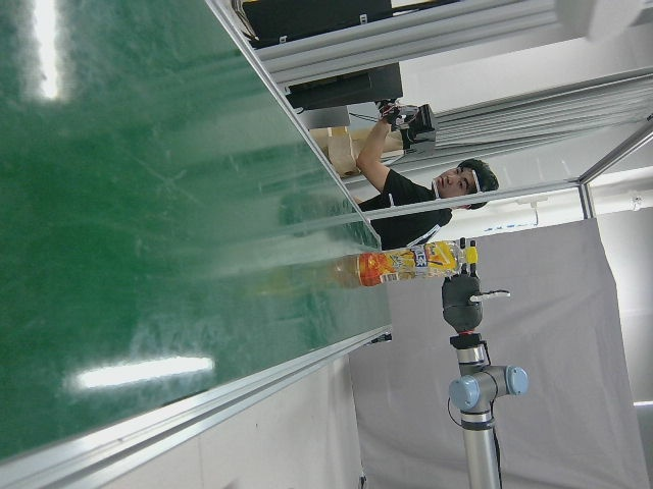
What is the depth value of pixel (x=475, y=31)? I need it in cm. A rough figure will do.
63 cm
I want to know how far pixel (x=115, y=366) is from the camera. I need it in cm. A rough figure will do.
19 cm
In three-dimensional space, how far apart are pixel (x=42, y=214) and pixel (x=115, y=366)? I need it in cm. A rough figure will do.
7 cm
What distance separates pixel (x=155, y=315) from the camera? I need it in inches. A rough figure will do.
9 in
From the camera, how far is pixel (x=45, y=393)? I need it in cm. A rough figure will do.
15 cm
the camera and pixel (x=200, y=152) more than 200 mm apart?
yes
